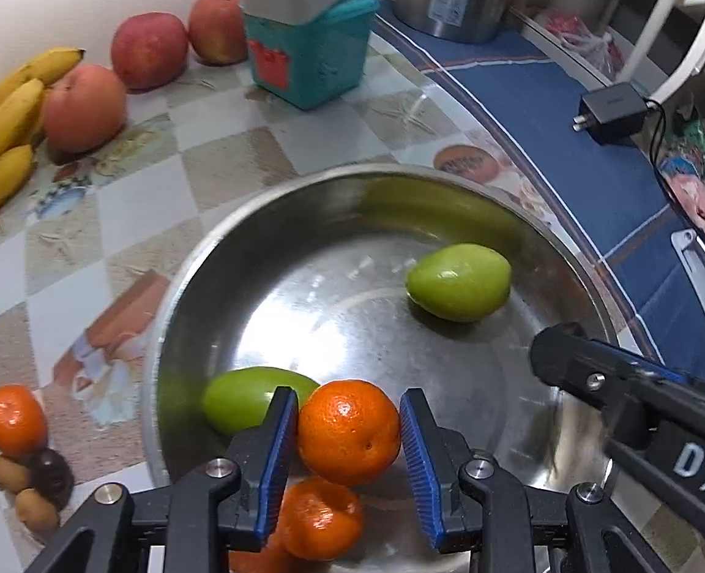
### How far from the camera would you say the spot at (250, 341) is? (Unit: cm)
18.3 cm or so.

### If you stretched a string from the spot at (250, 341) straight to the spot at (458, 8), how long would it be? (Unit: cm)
I get 38.5 cm.

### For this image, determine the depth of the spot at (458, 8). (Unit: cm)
Somewhere near 30.9 cm.

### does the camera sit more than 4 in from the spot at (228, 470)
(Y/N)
N

